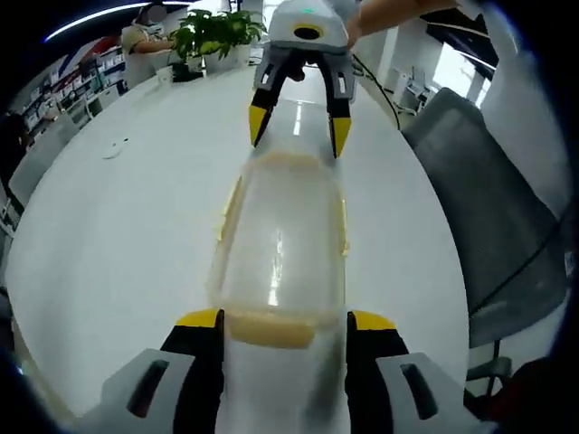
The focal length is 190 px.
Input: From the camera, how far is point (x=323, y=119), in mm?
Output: 314mm
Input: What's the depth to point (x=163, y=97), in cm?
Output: 40.4cm
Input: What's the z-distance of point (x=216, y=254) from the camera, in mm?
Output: 163mm
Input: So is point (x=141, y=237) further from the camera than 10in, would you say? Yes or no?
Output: no
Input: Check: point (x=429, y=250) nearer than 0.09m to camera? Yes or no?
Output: no
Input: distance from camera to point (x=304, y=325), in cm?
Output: 13.6cm
